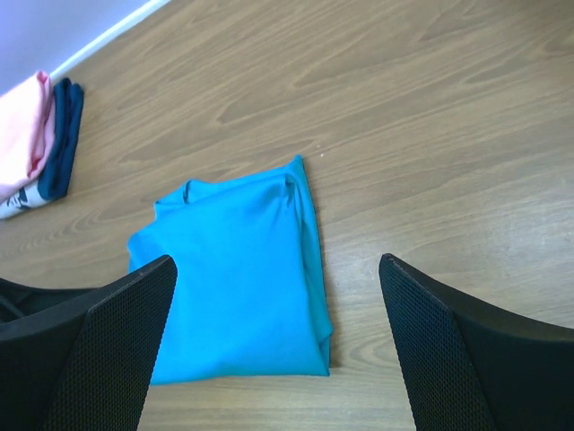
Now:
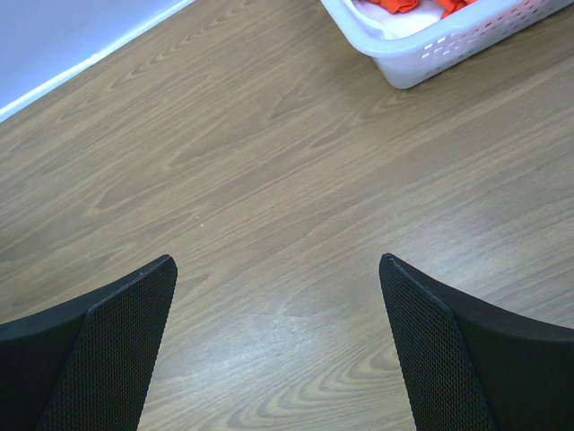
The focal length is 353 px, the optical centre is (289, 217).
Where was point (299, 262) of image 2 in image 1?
[424, 215]
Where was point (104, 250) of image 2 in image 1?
[221, 164]
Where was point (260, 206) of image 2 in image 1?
[390, 145]
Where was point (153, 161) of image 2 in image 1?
[279, 78]
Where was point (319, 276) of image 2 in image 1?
[446, 234]
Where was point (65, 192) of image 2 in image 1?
[190, 101]
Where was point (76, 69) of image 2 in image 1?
out of view
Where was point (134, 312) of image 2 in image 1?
on the gripper
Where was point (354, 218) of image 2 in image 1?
[505, 177]
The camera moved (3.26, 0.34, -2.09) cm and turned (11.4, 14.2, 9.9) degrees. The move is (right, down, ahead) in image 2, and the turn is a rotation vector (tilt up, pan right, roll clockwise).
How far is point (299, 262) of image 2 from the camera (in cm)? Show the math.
In image 1: (424, 215)
Lens distortion: small
Corrected for the turn = (424, 215) rotated by (-11.4, -14.2, -9.9) degrees = (336, 269)
Disparity in x = 336 - 299 = 37 px
Pixels from centre = 336 - 289 = 47 px
Depth = (focal length * move right - pixels from centre * move ahead) / disparity = (353 * 3.26 - 47 * (-2.09)) / 37 = (1150.78 - (-98.23)) / 37 = 1249.01 / 37 = 33.8 cm
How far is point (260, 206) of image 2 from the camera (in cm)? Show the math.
In image 1: (390, 145)
Lens distortion: small
Corrected for the turn = (390, 145) rotated by (-11.4, -14.2, -9.9) degrees = (292, 209)
Disparity in x = 292 - 260 = 32 px
Pixels from centre = 292 - 289 = 3 px
Depth = (focal length * move right - pixels from centre * move ahead) / disparity = (353 * 3.26 - 3 * (-2.09)) / 32 = (1150.78 - (-6.27)) / 32 = 1157.05 / 32 = 36.2 cm
